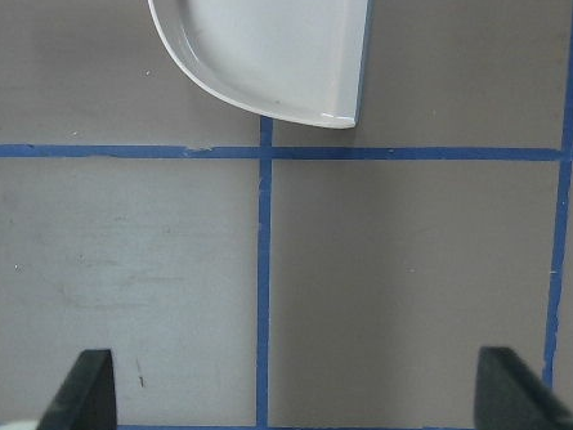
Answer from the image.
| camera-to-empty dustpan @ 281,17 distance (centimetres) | 46 |
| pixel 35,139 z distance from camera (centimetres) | 47 |
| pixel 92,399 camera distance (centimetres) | 12 |
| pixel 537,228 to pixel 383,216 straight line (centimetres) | 12 |
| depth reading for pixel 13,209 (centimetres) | 48 |
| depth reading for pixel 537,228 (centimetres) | 50 |
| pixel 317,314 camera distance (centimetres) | 50 |
